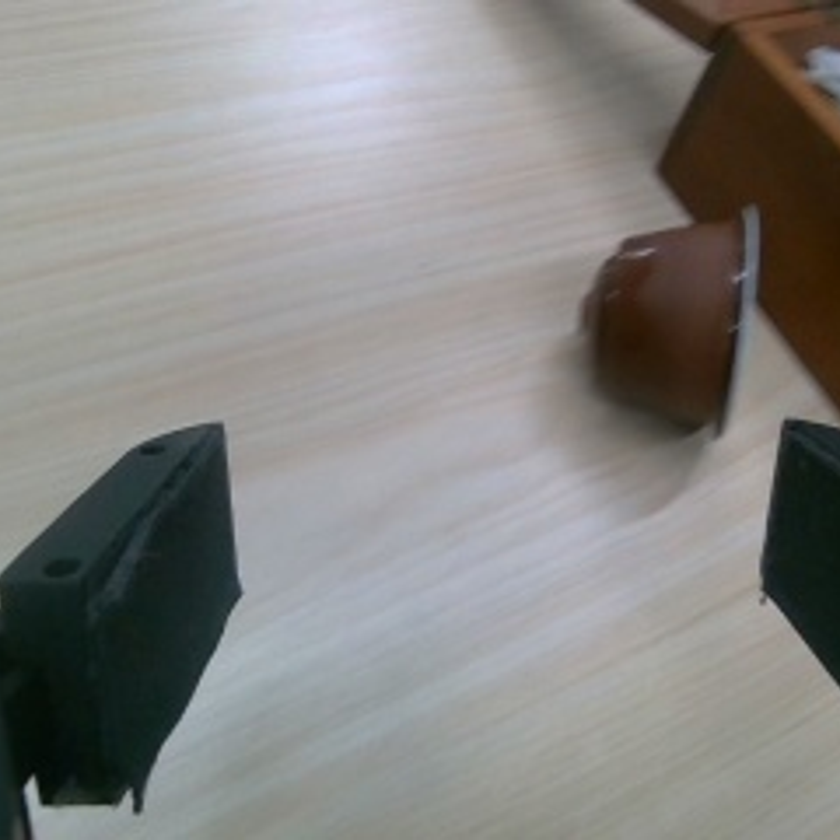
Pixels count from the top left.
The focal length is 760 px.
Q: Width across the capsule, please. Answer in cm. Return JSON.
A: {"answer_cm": 3.6}
